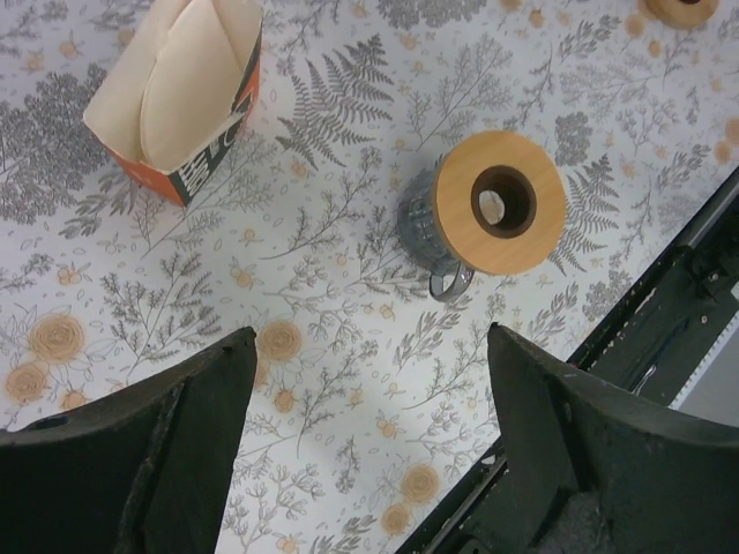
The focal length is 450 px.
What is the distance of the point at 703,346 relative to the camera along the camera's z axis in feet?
1.83

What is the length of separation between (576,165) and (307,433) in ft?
1.37

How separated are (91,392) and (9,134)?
0.22m

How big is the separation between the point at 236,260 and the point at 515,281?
11.49 inches

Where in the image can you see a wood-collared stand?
[499,203]

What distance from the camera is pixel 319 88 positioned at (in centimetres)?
44.3

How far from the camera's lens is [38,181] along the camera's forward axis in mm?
373

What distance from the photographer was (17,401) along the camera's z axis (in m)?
0.36

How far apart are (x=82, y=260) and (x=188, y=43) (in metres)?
0.20

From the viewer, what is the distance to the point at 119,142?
0.28 meters

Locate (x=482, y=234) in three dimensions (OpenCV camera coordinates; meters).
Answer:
(0.085, -0.035, 0.364)

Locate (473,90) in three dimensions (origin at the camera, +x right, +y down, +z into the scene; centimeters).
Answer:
(10.6, -20.4, 49.1)

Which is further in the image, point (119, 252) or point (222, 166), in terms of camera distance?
point (222, 166)

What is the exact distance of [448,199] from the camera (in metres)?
0.36

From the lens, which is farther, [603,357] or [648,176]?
[648,176]

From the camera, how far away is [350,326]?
44.0 cm

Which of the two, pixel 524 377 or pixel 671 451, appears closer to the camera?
pixel 671 451

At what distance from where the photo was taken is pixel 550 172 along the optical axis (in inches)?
15.15

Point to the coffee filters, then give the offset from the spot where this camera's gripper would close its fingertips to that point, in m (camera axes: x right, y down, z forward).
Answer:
[173,81], offset (-0.139, -0.157, 0.164)
